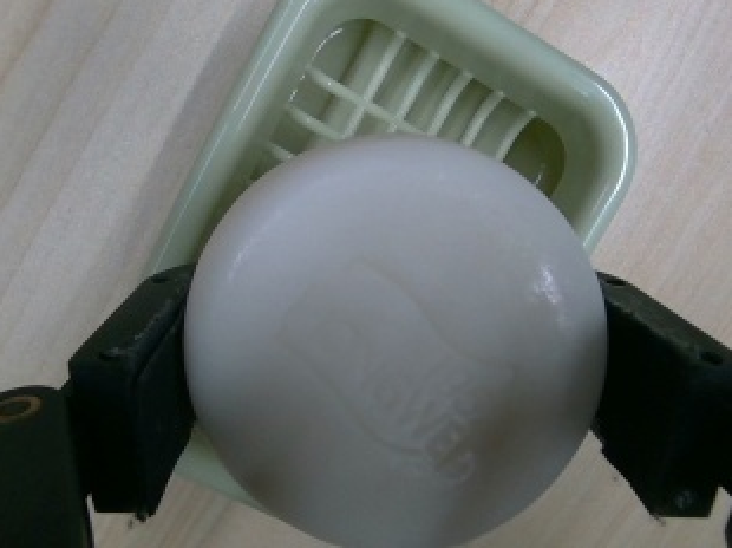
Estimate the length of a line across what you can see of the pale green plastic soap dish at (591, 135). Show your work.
True size: about 8.7 cm
Edge pixels: (216, 125), (624, 107)
Apparent size = sqrt((624 - 216)^2 + (125 - 107)^2) = 408 px
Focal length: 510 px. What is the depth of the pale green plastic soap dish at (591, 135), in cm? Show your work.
Depth = focal length * true size / apparent size = 510 * 8.7 / 408 = 10.9 cm
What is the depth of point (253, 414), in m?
0.075
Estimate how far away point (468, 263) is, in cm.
7.1
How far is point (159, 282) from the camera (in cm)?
8.7
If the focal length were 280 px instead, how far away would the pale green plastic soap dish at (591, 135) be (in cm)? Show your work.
Depth = focal length * true size / apparent size = 280 * 8.7 / 408 = 6.0 cm
